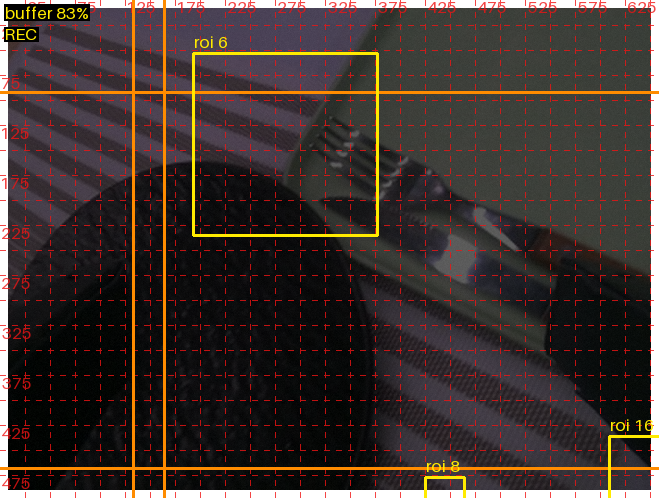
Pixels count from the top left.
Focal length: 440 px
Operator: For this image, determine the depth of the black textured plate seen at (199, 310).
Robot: 208 mm.
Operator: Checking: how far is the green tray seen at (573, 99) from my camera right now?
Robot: 197 mm.
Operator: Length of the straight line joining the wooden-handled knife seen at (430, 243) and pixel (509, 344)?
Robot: 50 mm.
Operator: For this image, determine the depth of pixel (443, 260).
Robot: 190 mm.
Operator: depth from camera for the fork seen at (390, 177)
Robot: 209 mm.
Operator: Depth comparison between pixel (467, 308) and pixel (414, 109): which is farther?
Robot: Pixel (414, 109).
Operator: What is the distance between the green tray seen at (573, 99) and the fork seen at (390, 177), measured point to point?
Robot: 84 mm.
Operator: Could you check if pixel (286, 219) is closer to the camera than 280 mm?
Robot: Yes.
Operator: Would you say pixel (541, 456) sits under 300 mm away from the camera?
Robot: Yes.
